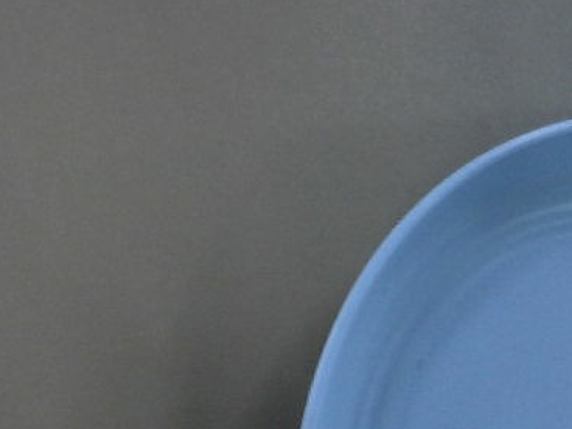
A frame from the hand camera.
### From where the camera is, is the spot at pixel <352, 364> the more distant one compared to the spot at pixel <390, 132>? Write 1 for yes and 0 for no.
0

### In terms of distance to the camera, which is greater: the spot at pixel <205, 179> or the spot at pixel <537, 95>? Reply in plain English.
That's the spot at pixel <537, 95>.

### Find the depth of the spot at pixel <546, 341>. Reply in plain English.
I'd estimate 7.6 inches.

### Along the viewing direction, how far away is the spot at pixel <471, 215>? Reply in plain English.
I'd estimate 7.2 inches.

